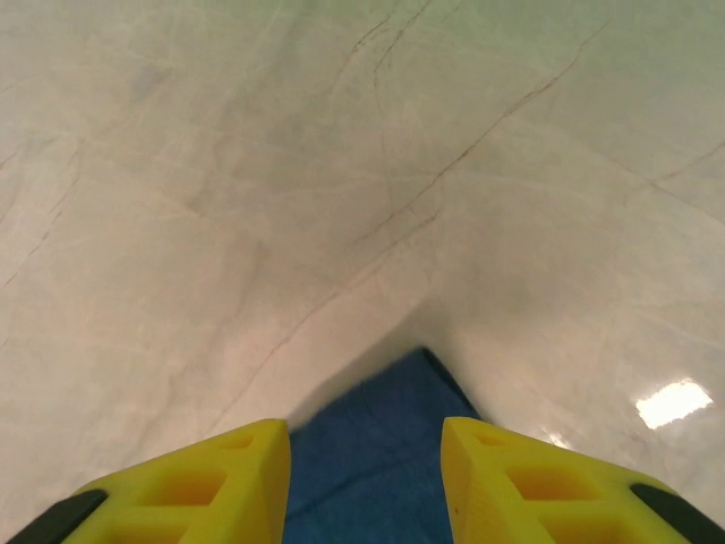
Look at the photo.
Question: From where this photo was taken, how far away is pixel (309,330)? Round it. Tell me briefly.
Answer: Somewhere near 0.12m.

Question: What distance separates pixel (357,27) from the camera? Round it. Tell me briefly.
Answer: It's roughly 0.11m from the lens.

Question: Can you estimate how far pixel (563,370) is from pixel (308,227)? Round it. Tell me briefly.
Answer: About 0.07m.

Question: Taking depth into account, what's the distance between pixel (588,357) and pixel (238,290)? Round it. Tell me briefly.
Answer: They're about 0.09m apart.

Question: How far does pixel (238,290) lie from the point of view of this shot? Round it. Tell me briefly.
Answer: Maybe 0.12m.

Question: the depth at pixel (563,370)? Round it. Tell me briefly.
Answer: Roughly 0.11m from the viewpoint.

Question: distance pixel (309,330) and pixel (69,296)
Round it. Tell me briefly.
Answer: Straight line: 0.08m.

